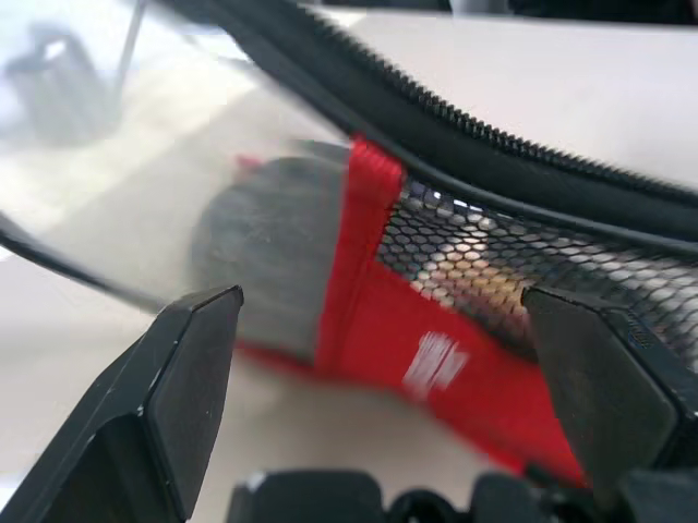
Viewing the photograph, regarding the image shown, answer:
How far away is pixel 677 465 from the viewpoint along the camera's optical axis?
61 millimetres

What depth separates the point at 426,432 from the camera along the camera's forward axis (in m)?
0.17

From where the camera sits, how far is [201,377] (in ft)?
0.25

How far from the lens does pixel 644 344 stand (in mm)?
68

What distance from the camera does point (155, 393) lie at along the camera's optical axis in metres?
0.06

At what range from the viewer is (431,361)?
0.15m

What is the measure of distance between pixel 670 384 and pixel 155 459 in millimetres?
74

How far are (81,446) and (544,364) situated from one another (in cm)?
8.8

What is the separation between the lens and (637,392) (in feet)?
0.21

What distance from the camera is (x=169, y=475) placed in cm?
6.4

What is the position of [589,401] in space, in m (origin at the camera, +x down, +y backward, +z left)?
(0.025, -0.078, -0.043)

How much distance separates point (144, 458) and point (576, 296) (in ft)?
0.27

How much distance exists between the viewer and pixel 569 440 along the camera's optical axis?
8.5 cm

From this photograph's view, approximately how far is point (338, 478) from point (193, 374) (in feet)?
0.10

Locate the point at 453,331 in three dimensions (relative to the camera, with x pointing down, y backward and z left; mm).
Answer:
(23, -143, -34)

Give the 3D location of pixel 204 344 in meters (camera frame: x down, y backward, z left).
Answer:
(0.015, -0.078, 0.026)

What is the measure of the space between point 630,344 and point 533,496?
30 millimetres
